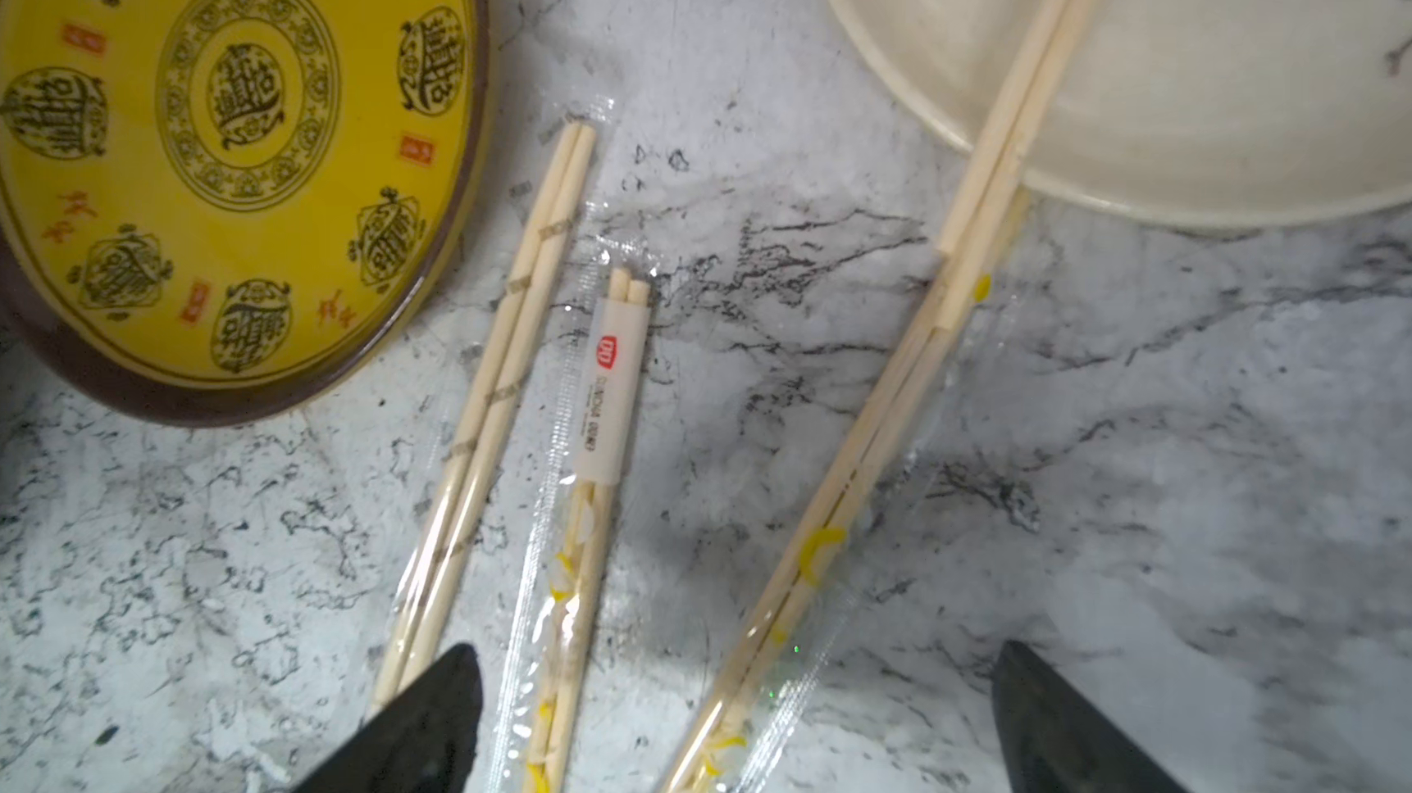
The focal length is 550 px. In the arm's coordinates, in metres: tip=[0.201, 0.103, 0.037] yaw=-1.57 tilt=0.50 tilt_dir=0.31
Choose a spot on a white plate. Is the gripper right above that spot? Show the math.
White plate: pixel (1249, 106)
Going straight down, the gripper lands at: (762, 616)
Offset right in the picture ~ 0.093 m
Offset up in the picture ~ 0.098 m
Picture right, in the arm's axes = (cos(yaw), sin(yaw)) = (cos(-1.57), sin(-1.57)) = (0.001, -1.000)
Picture up, in the arm's axes = (-sin(yaw), cos(yaw)) = (1.000, 0.001)
Move = offset right * picture right + offset up * picture up = 0.093 * (0.001, -1.000) + 0.098 * (1.000, 0.001) = (0.098, -0.093) m
Target = tip + move = (0.201, 0.103) + (0.098, -0.093) = (0.299, 0.010) m
Length of the move = sqrt(0.098**2 + (-0.093)**2) = 0.135 m
Lined up (within 0.02 m)? 0.135 >= 0.02, so no
